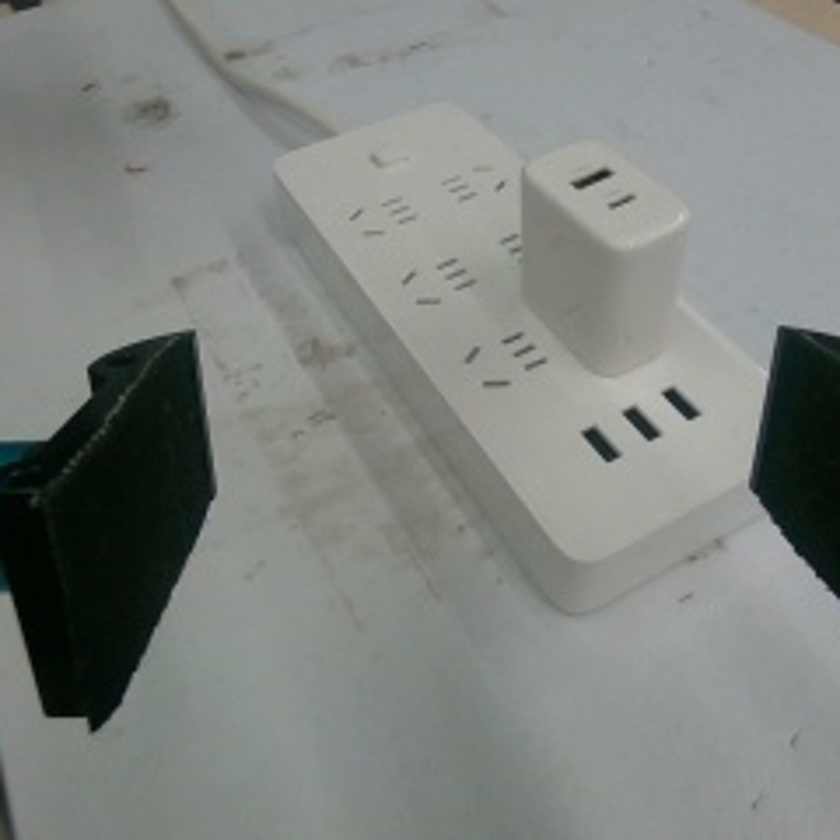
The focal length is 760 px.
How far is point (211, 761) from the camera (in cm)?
18.9
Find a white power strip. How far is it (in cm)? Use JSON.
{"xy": [505, 330], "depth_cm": 23.8}
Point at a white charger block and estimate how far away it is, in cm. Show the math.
Pixel: (603, 267)
Endpoints: (605, 148), (605, 376)
Apparent span = 376 - 148 = 228 px
Real span ≈ 6.3 cm
Depth = focal length × real span / apparent span = 760 × 6.3 / 228 = 21.0 cm
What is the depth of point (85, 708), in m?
0.08
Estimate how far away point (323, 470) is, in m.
0.24
